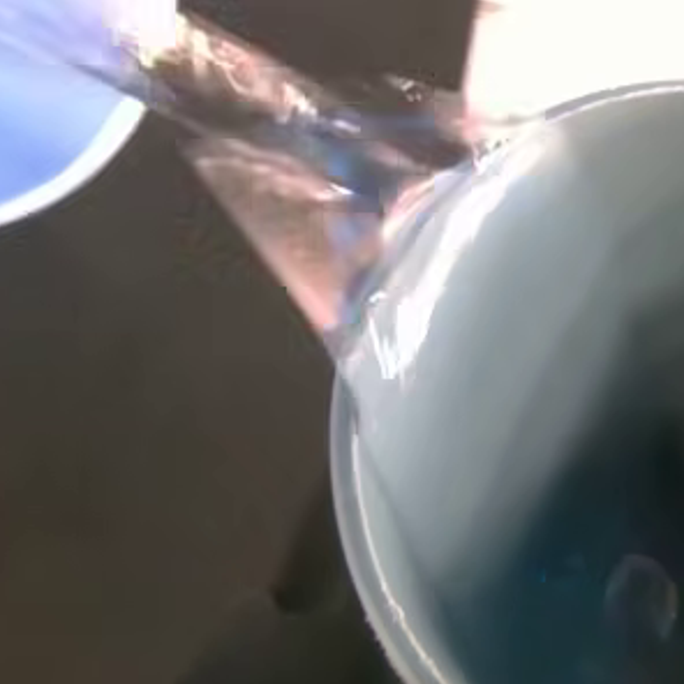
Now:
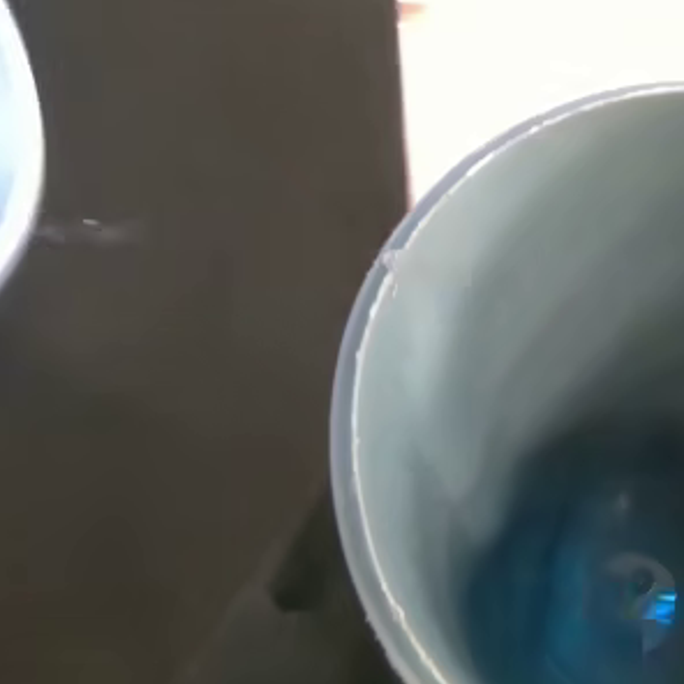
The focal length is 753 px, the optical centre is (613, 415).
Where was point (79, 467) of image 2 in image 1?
[67, 382]
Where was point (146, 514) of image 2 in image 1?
[121, 443]
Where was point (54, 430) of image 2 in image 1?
[52, 339]
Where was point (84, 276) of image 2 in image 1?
[121, 191]
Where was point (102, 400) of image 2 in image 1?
[107, 320]
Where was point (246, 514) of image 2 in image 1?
[217, 464]
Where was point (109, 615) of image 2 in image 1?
[58, 539]
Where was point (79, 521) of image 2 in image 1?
[53, 436]
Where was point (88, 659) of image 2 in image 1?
[25, 580]
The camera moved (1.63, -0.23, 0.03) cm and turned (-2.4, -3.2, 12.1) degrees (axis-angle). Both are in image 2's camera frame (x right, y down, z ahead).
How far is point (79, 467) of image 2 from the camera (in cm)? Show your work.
In image 1: (67, 382)
Lens distortion: too large to triangulate
Estimated depth: about 24.5 cm
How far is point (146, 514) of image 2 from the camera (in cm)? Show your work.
In image 1: (121, 443)
Lens distortion: small
Corrected for the turn = (121, 443) rotated by (2.4, 3.2, -12.1) degrees = (193, 506)
Parallax in x = 193 - 146 = 47 px
Pixels from centre = 193 - 613 = -420 px
Depth = (focal length * move right - pixels from centre * move ahead) / parallax = (753 * 1.63 - (-420) * 0.03) / 47 = (1227.39 - (-12.6)) / 47 = 1239.99 / 47 = 26.4 cm
